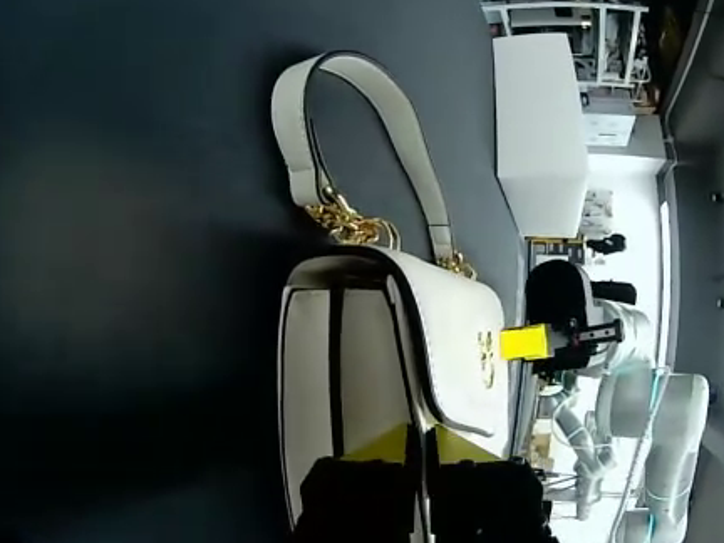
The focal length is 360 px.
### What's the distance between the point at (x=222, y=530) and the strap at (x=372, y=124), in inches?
8.3 inches

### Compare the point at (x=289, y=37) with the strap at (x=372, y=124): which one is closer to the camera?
the point at (x=289, y=37)

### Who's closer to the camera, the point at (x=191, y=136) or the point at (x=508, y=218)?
the point at (x=191, y=136)

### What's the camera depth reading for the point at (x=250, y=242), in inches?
4.9 inches

